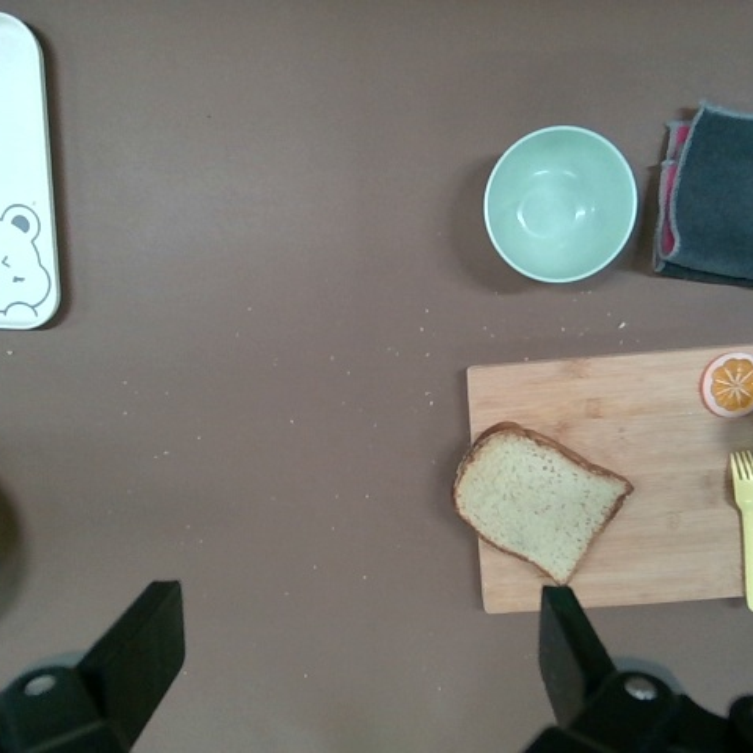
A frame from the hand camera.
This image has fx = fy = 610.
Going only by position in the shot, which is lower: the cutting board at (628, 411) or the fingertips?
the fingertips
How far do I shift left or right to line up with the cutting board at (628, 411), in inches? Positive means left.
-8.3
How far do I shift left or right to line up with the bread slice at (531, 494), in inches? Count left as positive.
-4.9
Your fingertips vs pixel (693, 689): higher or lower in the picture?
higher
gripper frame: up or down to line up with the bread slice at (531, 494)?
down
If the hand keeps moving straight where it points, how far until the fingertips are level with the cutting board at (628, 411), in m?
0.377
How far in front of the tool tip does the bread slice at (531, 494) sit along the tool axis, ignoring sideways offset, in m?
0.369
